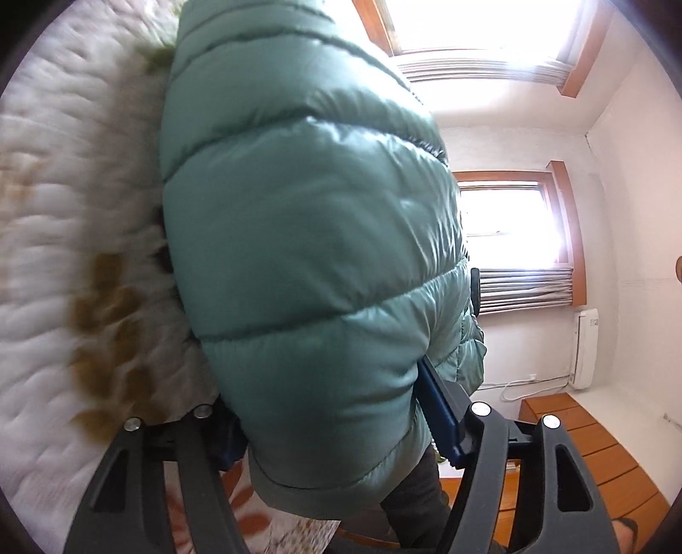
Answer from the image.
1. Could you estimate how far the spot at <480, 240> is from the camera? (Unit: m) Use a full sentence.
The depth of the spot at <480, 240> is 2.47 meters.
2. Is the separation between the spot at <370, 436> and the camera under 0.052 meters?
no
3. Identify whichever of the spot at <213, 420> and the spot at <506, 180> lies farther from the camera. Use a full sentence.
Depth comparison of the spot at <213, 420> and the spot at <506, 180>: the farther is the spot at <506, 180>.
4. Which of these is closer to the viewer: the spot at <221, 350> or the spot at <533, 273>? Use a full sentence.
Of the spot at <221, 350> and the spot at <533, 273>, the lower depth value goes to the spot at <221, 350>.
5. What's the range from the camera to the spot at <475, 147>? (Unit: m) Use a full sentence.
The spot at <475, 147> lies at roughly 2.34 meters from the camera.
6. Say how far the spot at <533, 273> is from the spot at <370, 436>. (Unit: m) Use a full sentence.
The spot at <370, 436> lies at a distance from the spot at <533, 273> of about 2.77 meters.
